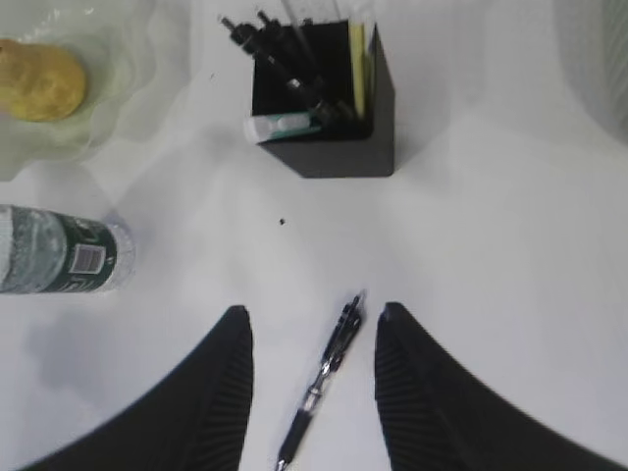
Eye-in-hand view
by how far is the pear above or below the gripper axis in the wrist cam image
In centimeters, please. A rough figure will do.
1cm up.
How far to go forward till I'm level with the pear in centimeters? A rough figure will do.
About 31cm.
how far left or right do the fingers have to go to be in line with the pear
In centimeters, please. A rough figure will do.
22cm to the left.
